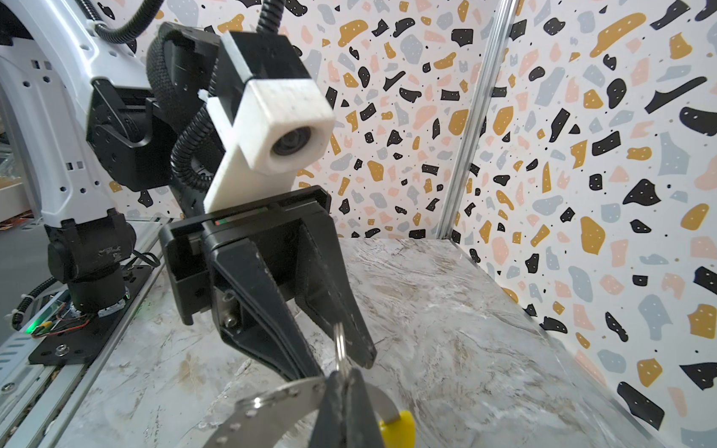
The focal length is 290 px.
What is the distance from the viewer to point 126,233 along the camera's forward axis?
39.4cm

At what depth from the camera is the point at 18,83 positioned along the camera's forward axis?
283mm

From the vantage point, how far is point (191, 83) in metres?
0.168

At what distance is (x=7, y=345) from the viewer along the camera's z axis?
353mm

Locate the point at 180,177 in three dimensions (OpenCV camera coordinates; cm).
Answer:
(-11.7, -2.9, 18.1)

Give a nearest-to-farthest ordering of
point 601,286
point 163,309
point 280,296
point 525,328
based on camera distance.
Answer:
point 280,296 → point 163,309 → point 601,286 → point 525,328

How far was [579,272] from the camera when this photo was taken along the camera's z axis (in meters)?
0.538

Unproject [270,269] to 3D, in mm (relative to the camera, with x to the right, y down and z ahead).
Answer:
(-54, 26, 172)

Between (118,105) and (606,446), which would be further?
(606,446)

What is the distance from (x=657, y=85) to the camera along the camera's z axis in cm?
44.2

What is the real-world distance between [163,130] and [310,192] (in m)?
0.127

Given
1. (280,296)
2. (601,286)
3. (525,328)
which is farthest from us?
(525,328)

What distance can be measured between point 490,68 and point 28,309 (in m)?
1.014

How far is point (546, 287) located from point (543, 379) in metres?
0.198

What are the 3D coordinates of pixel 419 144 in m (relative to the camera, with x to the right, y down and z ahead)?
(0.167, -0.207, 0.799)

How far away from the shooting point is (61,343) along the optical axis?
1.186 feet

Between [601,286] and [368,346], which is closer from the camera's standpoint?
[368,346]

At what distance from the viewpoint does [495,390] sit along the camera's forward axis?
0.428m

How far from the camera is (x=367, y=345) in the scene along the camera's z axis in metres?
0.143

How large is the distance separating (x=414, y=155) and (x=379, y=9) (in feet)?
1.107

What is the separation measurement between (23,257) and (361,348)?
2.336 ft

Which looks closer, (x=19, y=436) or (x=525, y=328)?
(x=19, y=436)

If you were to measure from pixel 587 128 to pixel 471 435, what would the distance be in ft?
1.703
